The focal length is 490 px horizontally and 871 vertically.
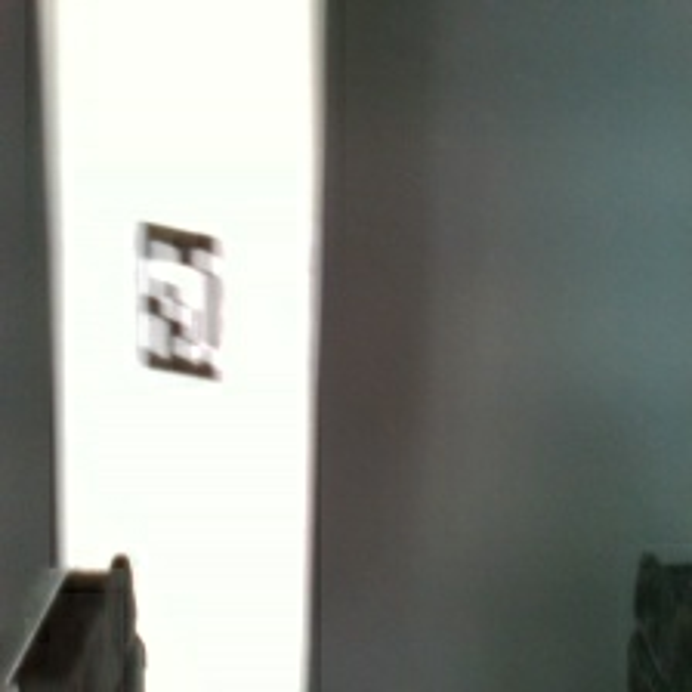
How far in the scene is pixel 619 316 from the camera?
0.145 meters

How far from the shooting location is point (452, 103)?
14.1 cm

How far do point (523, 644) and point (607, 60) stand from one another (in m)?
0.102

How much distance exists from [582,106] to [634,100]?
15mm

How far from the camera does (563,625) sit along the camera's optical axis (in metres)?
0.154

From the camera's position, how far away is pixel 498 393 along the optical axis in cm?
14.8

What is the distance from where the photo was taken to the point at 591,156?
14.1 cm

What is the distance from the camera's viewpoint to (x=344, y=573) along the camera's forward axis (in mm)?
155

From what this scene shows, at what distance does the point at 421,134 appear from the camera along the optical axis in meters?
0.142

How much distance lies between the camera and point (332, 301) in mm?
147

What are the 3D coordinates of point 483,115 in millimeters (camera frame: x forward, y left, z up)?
(141, -38, 36)

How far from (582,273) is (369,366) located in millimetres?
64

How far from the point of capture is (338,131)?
14.2cm

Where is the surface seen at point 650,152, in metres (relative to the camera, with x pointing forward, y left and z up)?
(0.140, -0.086, 0.030)

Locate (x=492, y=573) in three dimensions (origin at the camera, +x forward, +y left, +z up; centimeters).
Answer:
(15.3, -4.4, -4.1)

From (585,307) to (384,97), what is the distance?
0.225 feet

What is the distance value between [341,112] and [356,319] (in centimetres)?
3.4

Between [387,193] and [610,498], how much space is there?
0.282 ft
